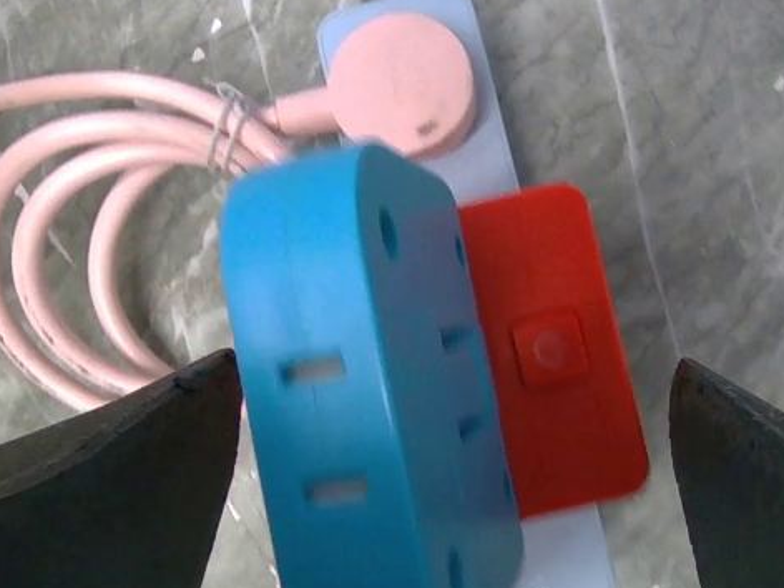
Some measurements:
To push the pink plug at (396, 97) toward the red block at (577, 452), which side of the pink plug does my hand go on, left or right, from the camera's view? left
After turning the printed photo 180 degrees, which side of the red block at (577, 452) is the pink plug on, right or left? right
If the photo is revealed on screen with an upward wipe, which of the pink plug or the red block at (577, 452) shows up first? the red block
